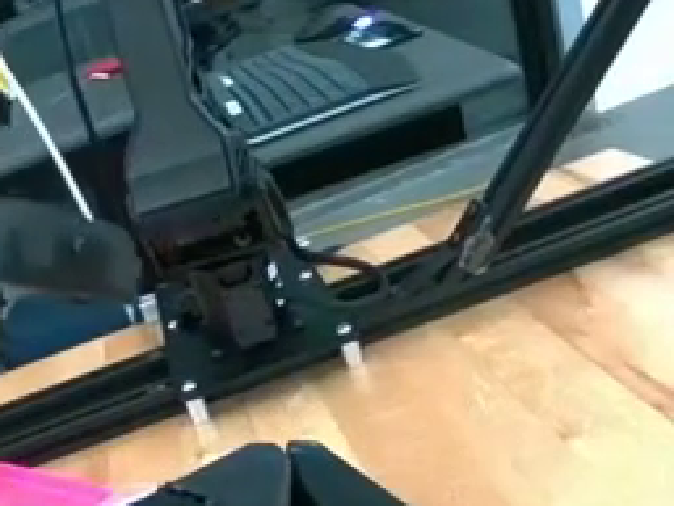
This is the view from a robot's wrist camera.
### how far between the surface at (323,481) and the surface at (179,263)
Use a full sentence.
The direct distance between the surface at (323,481) and the surface at (179,263) works out to 46 centimeters.

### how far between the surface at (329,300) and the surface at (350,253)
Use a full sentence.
The direct distance between the surface at (329,300) and the surface at (350,253) works out to 12 centimeters.

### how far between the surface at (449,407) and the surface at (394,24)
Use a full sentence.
The direct distance between the surface at (449,407) and the surface at (394,24) works out to 81 centimeters.

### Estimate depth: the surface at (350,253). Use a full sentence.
Relative to the camera, the surface at (350,253) sits at a depth of 70 centimeters.

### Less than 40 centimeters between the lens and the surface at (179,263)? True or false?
false

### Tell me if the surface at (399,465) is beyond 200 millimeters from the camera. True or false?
true

